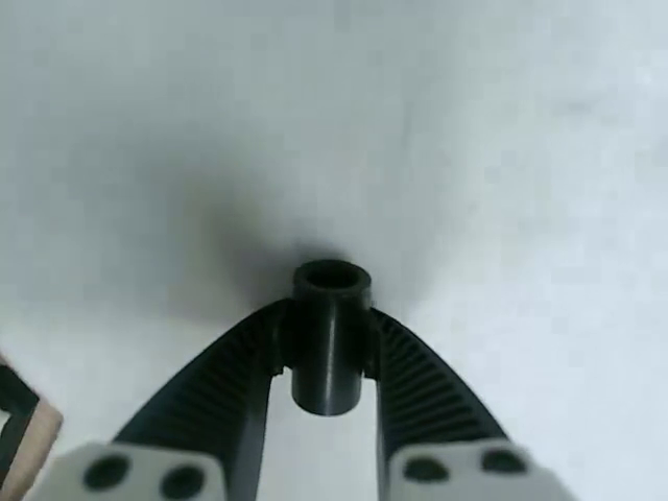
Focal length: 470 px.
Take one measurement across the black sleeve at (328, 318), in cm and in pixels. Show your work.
Physical size ≈ 4.5 cm
Edge pixels: (328, 259), (328, 415)
Apparent size = 415 − 259 = 156 px
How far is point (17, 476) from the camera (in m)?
0.16
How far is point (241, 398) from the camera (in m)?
0.10
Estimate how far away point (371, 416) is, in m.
0.17
